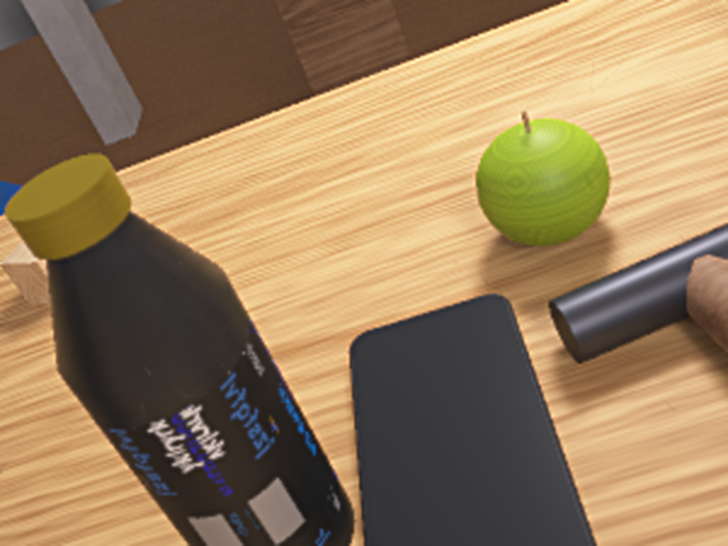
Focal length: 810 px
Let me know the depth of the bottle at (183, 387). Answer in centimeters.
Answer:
22.2
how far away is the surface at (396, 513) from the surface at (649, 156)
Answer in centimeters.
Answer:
23.0
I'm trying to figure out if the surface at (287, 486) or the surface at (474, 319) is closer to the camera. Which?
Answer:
surface at (287, 486)
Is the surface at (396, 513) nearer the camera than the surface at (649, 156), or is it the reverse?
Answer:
surface at (396, 513)
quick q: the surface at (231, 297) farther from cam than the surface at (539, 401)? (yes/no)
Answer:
no
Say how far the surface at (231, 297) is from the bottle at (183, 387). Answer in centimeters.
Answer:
3.0
